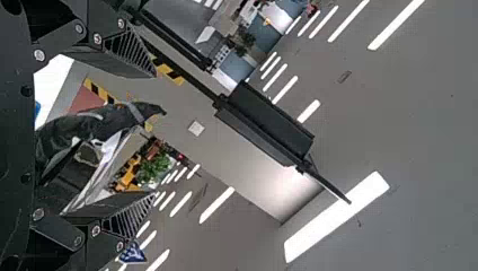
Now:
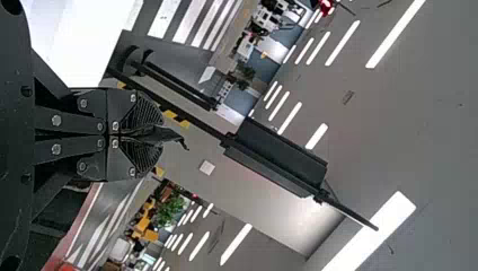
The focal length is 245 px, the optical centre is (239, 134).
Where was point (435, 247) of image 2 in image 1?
[399, 223]
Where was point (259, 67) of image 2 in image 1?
[260, 34]
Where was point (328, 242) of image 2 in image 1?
[303, 211]
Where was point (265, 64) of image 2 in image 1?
[267, 33]
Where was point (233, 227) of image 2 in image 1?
[216, 189]
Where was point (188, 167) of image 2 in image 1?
[177, 127]
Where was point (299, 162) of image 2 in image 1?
[288, 132]
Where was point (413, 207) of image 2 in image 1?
[386, 186]
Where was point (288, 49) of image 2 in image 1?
[292, 19]
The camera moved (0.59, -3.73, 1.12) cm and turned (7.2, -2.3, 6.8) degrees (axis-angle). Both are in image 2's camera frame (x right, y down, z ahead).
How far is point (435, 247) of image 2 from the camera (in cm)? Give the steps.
Match in image 1: (399, 223)
Lens distortion: small
With the camera's turn undone = (399, 223) rotated by (-7.2, 2.3, -6.8) degrees = (435, 241)
Shift in y = 241 - 247 = -6 px, too small to triangulate
Depth by eye: about 155.8 cm
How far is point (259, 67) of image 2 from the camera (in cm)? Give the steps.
Match in image 1: (260, 34)
Lens distortion: small
With the camera's turn undone = (260, 34) rotated by (-7.2, 2.3, -6.8) degrees = (259, 66)
Shift in y = 66 - 67 = -1 px, too small to triangulate
Depth by eye: about 917.3 cm
